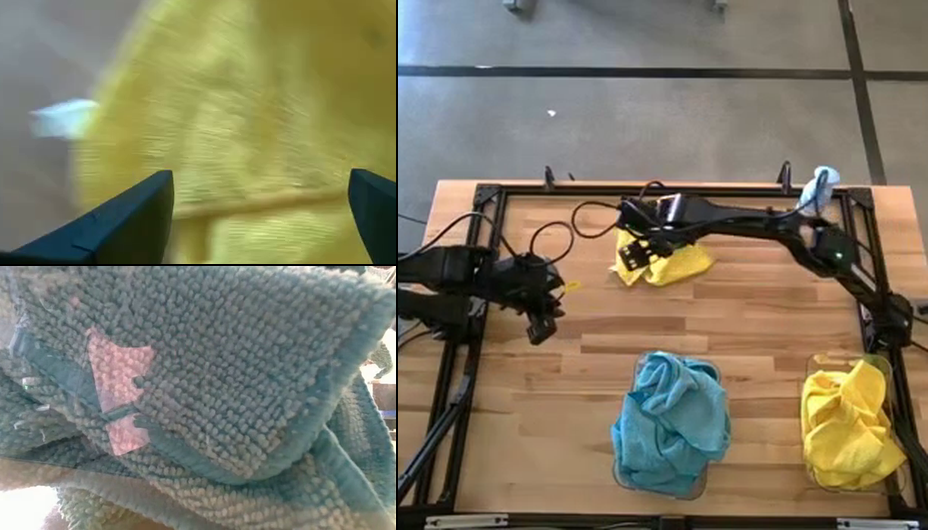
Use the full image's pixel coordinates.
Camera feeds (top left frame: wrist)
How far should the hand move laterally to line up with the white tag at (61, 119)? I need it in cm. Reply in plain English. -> It's 10.4 cm left.
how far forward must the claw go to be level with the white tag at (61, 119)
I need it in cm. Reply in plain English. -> About 6.9 cm along the axis.
